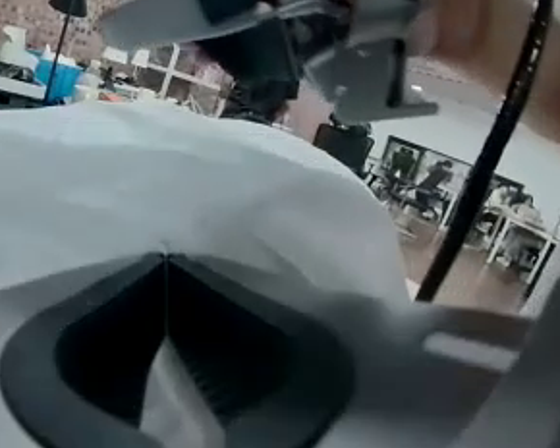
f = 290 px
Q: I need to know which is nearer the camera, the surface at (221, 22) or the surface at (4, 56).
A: the surface at (221, 22)
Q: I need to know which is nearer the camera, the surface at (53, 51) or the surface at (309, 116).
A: the surface at (53, 51)
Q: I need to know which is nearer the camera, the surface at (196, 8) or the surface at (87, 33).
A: the surface at (196, 8)
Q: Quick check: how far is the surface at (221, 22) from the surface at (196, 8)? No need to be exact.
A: roughly 12 millimeters
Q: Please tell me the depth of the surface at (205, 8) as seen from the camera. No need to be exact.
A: roughly 91 millimeters
